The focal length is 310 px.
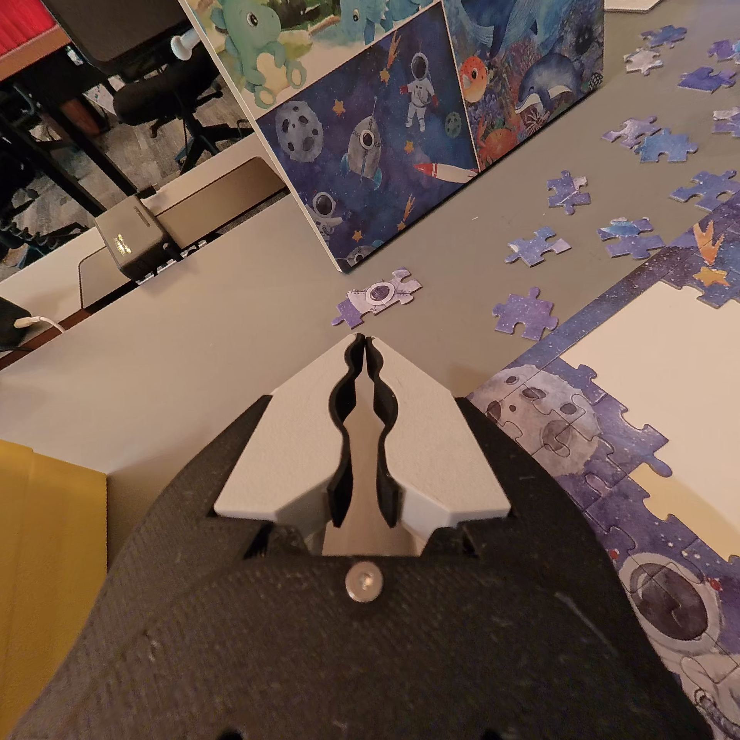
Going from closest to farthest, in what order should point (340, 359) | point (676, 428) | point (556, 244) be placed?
point (340, 359), point (676, 428), point (556, 244)

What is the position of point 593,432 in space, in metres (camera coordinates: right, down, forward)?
(0.115, 0.032, 0.161)

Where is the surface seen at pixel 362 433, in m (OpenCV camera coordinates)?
(-0.005, 0.039, 0.191)

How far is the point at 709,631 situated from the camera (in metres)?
0.120

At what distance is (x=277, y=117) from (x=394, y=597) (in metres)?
0.247

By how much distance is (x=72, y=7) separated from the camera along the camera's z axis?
158mm

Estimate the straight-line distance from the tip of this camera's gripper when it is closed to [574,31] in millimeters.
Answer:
324

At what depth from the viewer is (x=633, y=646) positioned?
47mm

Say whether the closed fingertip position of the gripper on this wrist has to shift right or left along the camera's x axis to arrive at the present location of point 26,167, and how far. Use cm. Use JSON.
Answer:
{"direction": "left", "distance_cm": 164.6}

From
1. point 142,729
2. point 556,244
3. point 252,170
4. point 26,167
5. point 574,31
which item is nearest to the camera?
point 142,729

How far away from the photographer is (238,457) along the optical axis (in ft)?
0.249

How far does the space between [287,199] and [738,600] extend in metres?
0.413

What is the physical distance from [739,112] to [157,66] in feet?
7.455

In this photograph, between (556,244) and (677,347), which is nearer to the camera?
(677,347)

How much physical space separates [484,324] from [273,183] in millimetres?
299

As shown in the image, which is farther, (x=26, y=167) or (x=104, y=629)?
(x=26, y=167)

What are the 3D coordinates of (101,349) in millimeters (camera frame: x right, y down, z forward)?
(-250, -19, 289)

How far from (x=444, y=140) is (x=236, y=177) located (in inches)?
10.46

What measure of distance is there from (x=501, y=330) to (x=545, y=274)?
0.054m

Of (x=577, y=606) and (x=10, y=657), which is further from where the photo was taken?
(x=10, y=657)

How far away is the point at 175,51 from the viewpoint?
191mm

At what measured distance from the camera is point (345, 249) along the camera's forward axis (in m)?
0.246

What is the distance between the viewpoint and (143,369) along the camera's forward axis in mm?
264

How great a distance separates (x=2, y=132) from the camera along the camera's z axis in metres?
1.222

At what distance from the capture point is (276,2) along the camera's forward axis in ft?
0.561

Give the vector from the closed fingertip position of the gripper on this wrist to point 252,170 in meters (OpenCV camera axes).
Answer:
(-0.142, -0.228, 0.224)

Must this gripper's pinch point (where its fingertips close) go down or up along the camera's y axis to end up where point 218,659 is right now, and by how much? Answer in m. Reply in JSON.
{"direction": "down", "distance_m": 0.054}
